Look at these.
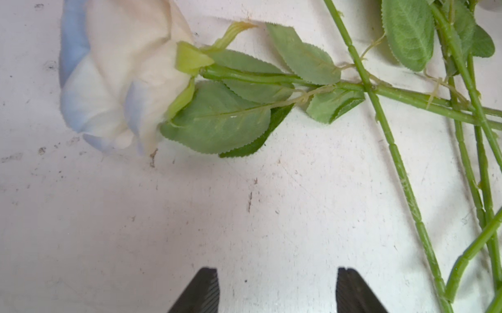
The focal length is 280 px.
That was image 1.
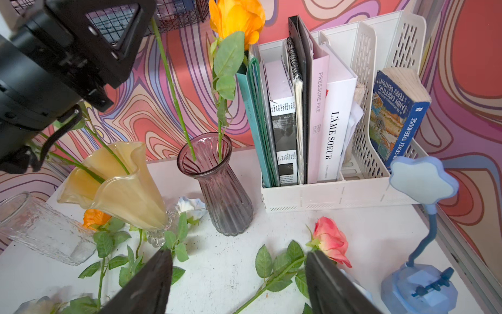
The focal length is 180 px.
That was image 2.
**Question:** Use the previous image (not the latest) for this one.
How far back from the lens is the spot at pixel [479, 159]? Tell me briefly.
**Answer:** It's 7.9 inches away.

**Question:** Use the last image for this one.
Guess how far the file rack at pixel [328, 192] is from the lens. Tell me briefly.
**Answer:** 15.2 inches or so.

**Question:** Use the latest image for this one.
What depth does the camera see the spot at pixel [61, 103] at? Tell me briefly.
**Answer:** Roughly 6.3 inches.

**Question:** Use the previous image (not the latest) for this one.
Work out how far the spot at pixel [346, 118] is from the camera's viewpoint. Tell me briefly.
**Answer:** Somewhere near 7.1 inches.

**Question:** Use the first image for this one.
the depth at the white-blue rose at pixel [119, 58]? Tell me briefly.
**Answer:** Looks like 3.8 inches.

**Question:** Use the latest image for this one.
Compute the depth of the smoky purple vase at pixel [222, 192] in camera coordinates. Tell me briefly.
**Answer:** Around 13.4 inches.

